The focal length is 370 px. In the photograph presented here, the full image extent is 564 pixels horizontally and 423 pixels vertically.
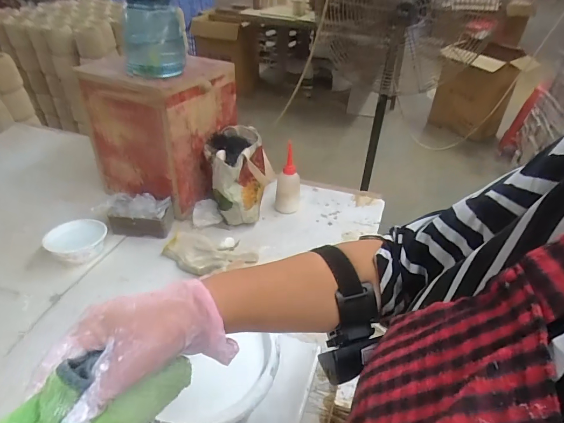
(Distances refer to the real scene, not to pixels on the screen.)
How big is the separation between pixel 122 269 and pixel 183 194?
0.228 m

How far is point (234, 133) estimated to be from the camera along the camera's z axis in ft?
3.036

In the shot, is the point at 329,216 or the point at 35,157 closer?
the point at 329,216

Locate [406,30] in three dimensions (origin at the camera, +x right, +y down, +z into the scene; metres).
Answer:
(0.379, -0.547, 1.145)

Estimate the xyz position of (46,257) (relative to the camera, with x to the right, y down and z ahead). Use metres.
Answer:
(-0.476, 0.093, 0.752)

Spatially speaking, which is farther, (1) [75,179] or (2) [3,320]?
(1) [75,179]

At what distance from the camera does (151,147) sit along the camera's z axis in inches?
32.02

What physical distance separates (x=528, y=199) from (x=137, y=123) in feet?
2.488

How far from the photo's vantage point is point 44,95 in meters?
2.263

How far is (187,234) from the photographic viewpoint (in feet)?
2.565

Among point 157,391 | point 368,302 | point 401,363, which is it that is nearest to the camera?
point 401,363

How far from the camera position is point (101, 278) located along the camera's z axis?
702 mm

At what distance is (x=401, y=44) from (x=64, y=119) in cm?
206.5

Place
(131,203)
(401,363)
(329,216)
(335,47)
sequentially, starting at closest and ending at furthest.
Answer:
(401,363), (131,203), (329,216), (335,47)

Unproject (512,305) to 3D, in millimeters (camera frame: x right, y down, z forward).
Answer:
(115, 47, 182)

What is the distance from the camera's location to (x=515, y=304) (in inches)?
7.13

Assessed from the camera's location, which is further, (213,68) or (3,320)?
(213,68)

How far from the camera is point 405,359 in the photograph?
8.77 inches

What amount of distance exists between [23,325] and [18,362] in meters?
0.099

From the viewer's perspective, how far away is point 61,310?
0.633m

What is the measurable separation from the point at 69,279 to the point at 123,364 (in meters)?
0.565

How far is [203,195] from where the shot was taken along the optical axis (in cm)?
93.5

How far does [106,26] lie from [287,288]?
234.4cm
